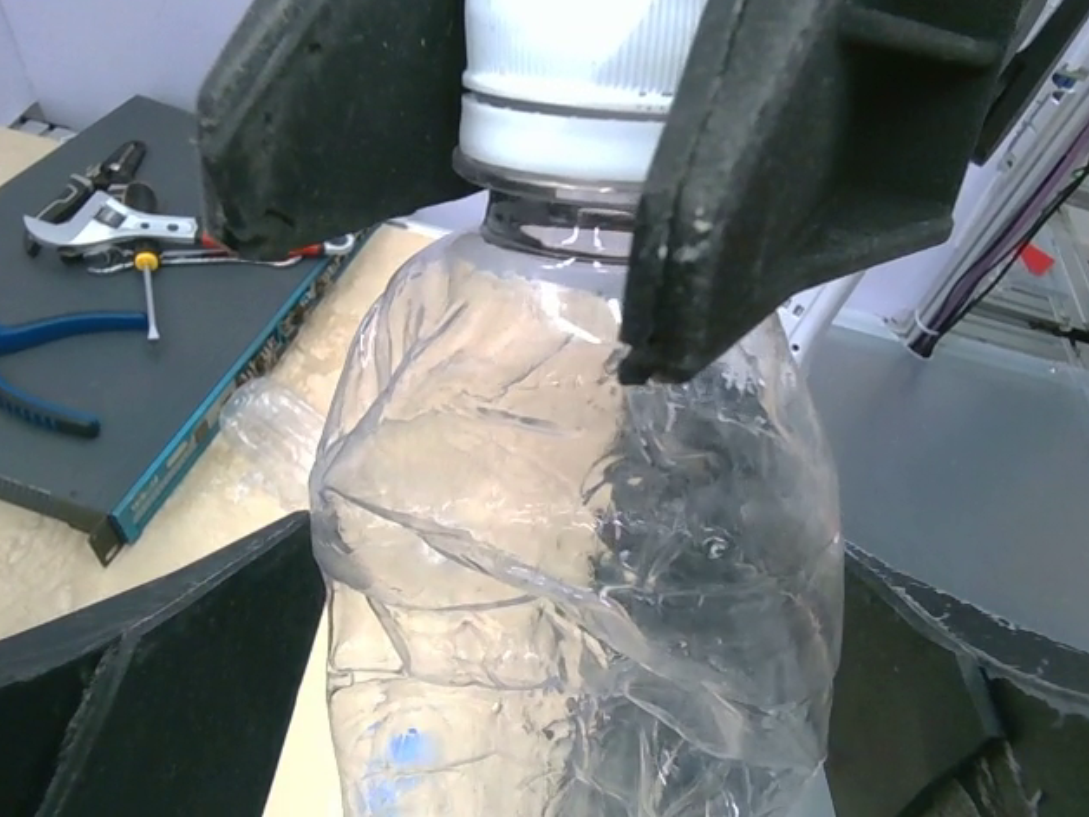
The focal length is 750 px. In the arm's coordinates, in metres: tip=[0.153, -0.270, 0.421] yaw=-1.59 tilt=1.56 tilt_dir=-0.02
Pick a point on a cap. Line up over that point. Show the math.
Cap: pixel (578, 45)
Going straight down, the gripper lands at: (553, 527)
Error right in the image: about -0.012 m (measured in the arm's xy plane; from this camera angle, the point appears right of the landing spot)
Error up in the image: about 0.000 m
Image right, in the arm's axes = (cos(yaw), sin(yaw)) = (cos(-1.59), sin(-1.59)) = (-0.019, -1.000)
Image up, in the arm's axes = (-sin(yaw), cos(yaw)) = (1.000, -0.019)
Move = error right * image right + error up * image up = -0.012 * (-0.019, -1.000) + 0.000 * (1.000, -0.019) = (0.000, 0.012) m
Target = tip + move = (0.153, -0.270) + (0.000, 0.012) = (0.153, -0.258) m
Length of the move = sqrt(0.000^2 + 0.012^2) = 0.012 m
Already lined up (within 0.02 m)? 0.012 < 0.02, so yes
